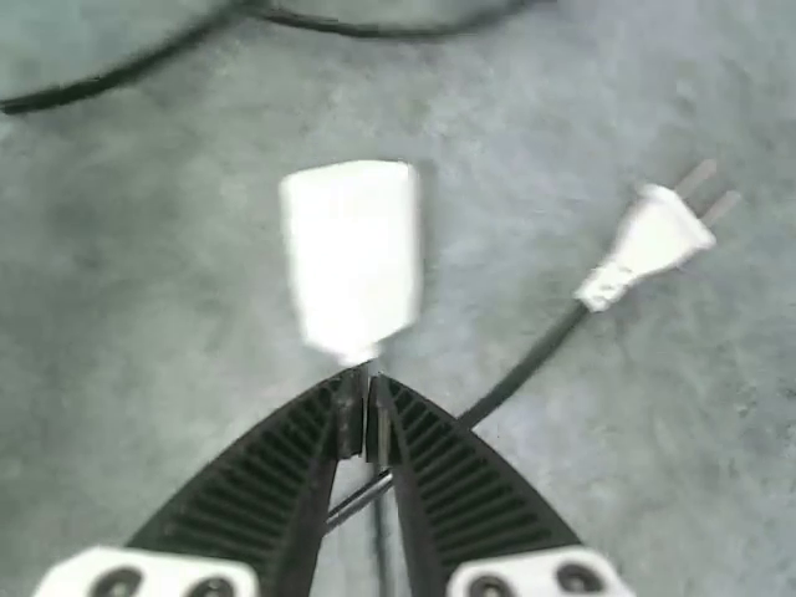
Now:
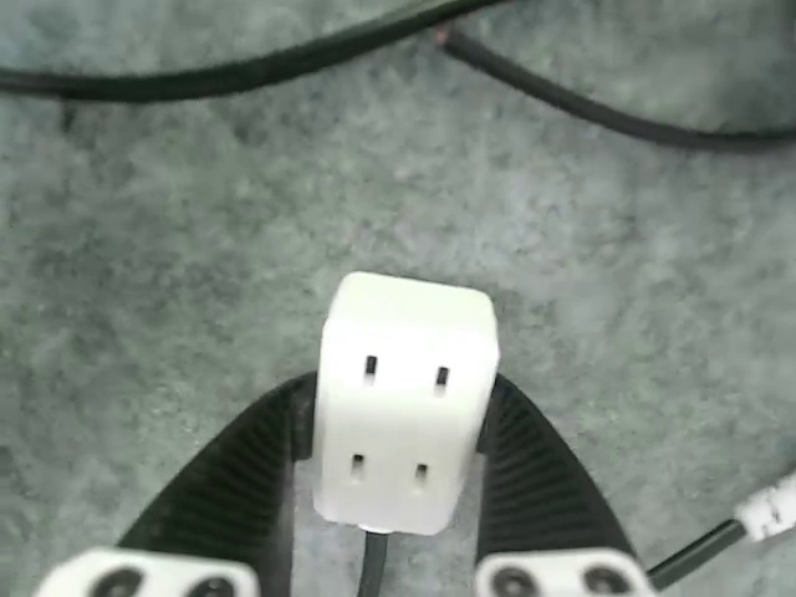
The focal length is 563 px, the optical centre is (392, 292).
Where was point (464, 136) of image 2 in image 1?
[296, 69]
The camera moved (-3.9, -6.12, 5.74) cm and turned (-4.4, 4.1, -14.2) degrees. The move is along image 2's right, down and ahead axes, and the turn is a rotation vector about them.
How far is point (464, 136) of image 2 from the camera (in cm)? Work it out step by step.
Match in image 1: (296, 69)
Lens distortion: small
Corrected for the turn = (296, 69) rotated by (4.4, -4.1, 14.2) degrees = (316, -8)
Parallax in x = 316 - 464 = -148 px
Pixels from centre = 316 - 392 = -76 px
Depth = (focal length * move right - pixels from centre * move ahead) / parallax = (563 * (-3.9) - (-76) * 5.74) / (-148) = (-2195.7 - (-436.24)) / (-148) = -1759.46 / (-148) = 11.9 cm
